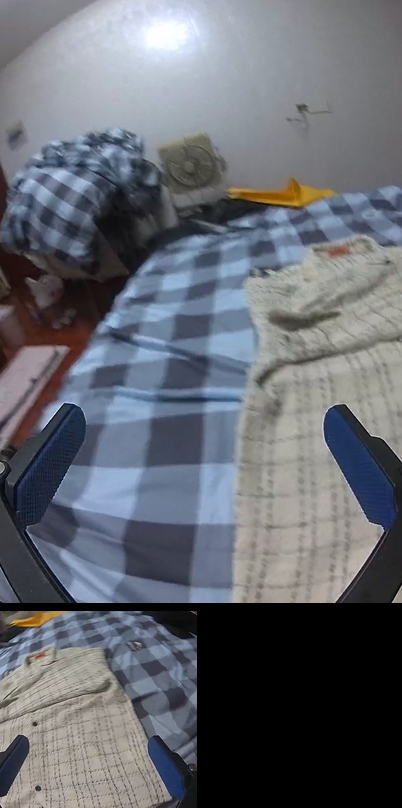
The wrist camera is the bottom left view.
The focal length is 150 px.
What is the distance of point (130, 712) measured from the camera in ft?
1.16

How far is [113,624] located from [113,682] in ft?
1.45

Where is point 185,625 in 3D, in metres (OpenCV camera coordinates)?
(0.431, -0.389, 0.530)

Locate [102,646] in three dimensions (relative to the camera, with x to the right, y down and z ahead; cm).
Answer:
(1.9, -24.5, 54.2)

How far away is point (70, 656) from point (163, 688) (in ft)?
1.08

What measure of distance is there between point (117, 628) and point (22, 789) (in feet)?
2.38

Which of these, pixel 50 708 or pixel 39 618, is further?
pixel 39 618

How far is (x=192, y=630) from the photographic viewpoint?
0.51 meters

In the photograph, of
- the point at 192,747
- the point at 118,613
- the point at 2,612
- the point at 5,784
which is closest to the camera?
the point at 5,784

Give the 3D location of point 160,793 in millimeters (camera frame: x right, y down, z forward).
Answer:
(125, 169, 239)

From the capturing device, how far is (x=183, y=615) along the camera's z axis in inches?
22.03

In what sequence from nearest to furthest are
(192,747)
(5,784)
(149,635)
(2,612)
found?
(5,784) < (192,747) < (149,635) < (2,612)

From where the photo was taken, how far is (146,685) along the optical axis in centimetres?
40.0

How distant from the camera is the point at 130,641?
0.54m

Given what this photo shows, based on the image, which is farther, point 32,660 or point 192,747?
point 32,660

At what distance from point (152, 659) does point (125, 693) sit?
187mm

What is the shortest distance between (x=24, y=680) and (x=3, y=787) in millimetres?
500

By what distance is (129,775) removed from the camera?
0.904ft

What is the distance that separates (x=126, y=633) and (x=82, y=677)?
32.9 centimetres

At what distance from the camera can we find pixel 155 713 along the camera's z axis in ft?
1.16

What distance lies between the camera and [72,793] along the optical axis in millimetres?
274

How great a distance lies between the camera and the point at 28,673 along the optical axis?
0.50 meters

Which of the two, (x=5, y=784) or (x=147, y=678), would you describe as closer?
(x=5, y=784)
